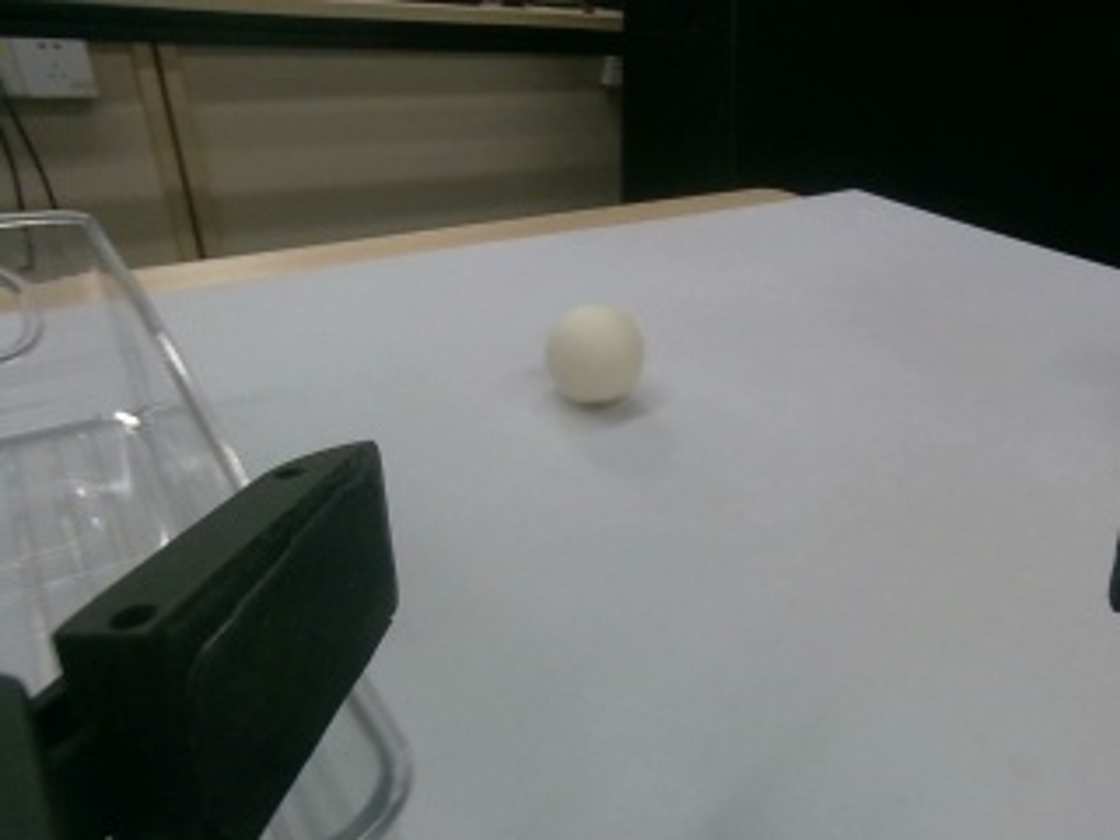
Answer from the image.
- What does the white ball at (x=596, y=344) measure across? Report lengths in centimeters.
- about 3.7cm
